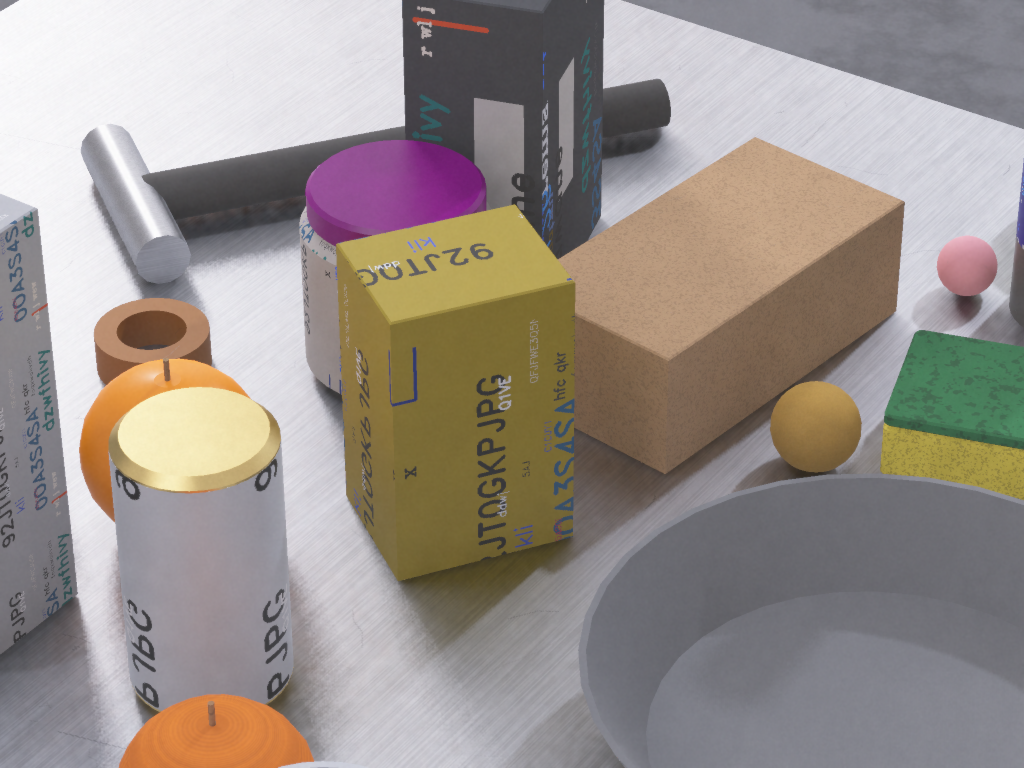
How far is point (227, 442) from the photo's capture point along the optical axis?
122.7 cm

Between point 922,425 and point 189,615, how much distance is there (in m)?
0.342

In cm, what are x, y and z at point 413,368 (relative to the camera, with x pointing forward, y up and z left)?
(129.3, 0.6, 3.9)

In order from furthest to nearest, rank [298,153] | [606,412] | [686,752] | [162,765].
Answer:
[298,153], [606,412], [686,752], [162,765]

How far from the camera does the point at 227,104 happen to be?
1.677m

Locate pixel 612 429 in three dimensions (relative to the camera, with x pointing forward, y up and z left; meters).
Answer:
(1.423, -0.020, -0.044)

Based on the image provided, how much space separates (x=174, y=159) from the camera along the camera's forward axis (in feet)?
5.354

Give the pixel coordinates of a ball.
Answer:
(815, 426)

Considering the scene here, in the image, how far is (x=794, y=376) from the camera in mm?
1466

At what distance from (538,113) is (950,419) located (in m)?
0.230

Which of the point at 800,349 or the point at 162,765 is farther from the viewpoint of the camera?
the point at 800,349

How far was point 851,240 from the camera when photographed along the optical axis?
1457 millimetres

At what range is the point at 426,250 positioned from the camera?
1.320 m

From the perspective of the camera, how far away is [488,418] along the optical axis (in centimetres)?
132.2

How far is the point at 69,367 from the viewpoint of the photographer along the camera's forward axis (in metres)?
1.482

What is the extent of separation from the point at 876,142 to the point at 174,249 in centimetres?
36.8

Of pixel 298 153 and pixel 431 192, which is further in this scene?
pixel 298 153

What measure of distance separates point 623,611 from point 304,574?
151 mm
